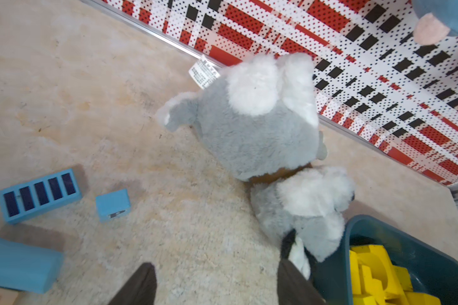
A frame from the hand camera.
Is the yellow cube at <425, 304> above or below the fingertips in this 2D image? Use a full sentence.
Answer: In the 2D image, the yellow cube at <425, 304> is below the fingertips.
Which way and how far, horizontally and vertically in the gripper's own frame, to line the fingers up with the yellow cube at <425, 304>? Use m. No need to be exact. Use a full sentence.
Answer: The in-plane displacement from the gripper axis to the yellow cube at <425, 304> amounts to 0.26 meters to the right and 0.18 meters down.
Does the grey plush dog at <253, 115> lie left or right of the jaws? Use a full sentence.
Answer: For alignment with the grey plush dog at <253, 115>, the direction of travel is right.
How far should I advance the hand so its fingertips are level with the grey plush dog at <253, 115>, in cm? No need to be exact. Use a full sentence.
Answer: Along the tool axis, the grey plush dog at <253, 115> sits beyond the tool tip by 16 centimeters.
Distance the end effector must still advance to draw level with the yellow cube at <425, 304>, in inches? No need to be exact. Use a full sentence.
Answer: Along the gripper's pointing direction, the yellow cube at <425, 304> lies ahead of the fingertips by 4 inches.
